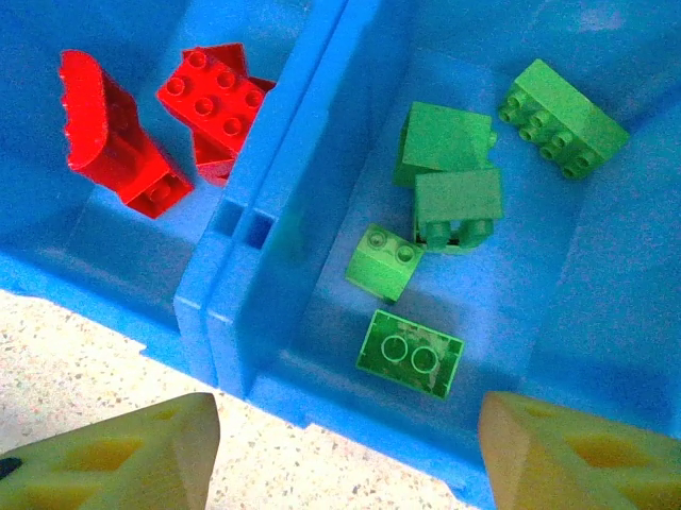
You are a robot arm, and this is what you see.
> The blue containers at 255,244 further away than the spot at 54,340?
nope
